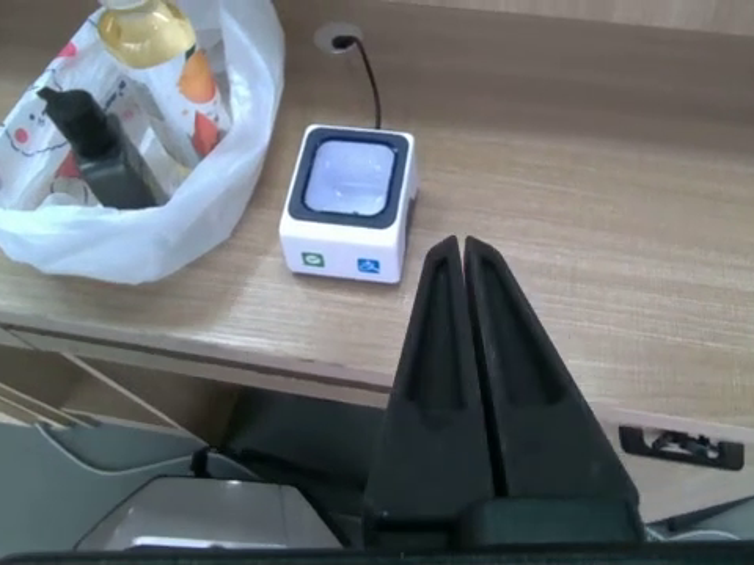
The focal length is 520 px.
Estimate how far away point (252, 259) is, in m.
0.425
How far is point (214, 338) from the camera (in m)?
0.392
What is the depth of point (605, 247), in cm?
43.8
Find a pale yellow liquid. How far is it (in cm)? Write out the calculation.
Location: (146, 32)
Opposite edges: (105, 43), (190, 25)
Size in the image = sqrt((190 - 105)**2 + (43 - 25)**2) = 87 px
Physical size ~ 6.1 cm
Depth = focal length * physical size / size in the image = 520 * 6.1 / 87 = 36.5 cm
